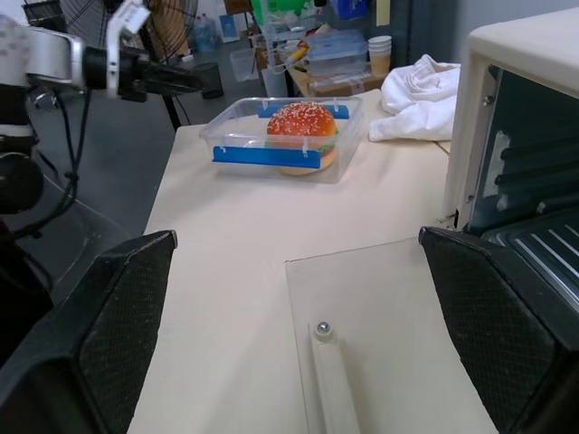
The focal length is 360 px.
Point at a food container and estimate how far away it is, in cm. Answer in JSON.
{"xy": [236, 136], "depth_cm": 43.7}
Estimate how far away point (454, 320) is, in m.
0.085
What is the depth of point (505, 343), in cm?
6.6
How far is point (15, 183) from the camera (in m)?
0.347
